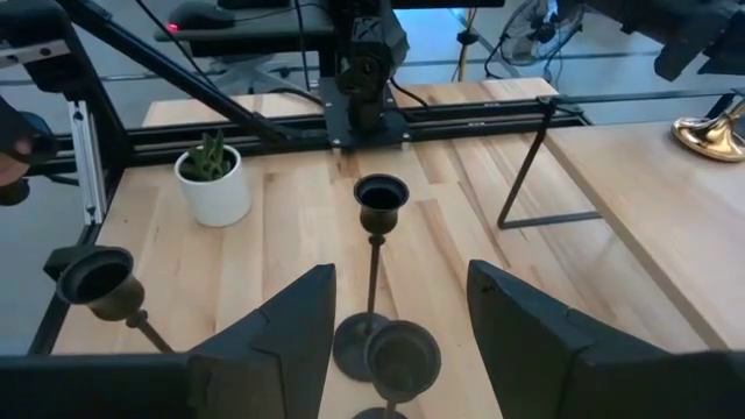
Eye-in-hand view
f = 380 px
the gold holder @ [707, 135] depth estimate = 35.9 cm.
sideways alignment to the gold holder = 31.4 cm right.
